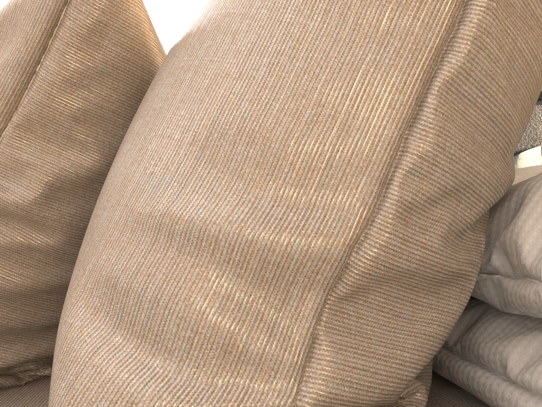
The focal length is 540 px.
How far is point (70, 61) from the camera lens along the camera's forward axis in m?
0.46

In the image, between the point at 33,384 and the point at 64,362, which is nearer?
the point at 64,362

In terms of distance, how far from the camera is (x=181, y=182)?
1.05ft

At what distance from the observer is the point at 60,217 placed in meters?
0.50

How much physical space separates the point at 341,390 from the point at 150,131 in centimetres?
20

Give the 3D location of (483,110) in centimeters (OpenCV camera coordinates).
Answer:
(13, -6, 32)

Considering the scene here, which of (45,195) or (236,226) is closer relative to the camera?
(236,226)

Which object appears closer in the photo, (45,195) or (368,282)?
(368,282)

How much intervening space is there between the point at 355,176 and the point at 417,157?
4cm

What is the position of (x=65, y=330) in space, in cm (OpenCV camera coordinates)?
(-12, 7, 33)

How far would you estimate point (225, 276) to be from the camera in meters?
0.30

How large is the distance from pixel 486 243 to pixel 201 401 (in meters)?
0.25

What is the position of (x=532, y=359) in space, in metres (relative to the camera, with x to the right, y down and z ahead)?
(0.17, 0.10, 0.33)

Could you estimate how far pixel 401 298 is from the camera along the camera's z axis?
1.05 feet

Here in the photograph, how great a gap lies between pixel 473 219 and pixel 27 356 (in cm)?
45

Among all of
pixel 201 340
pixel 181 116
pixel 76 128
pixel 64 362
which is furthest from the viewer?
pixel 76 128

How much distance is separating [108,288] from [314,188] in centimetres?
13

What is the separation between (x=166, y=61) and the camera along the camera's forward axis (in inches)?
15.8

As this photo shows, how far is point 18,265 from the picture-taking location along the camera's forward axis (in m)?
0.51

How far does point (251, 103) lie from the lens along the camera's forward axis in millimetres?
314

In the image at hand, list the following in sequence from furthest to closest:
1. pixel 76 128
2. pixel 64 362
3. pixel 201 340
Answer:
pixel 76 128, pixel 64 362, pixel 201 340

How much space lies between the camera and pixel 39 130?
480 millimetres

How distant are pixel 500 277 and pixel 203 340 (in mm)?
218
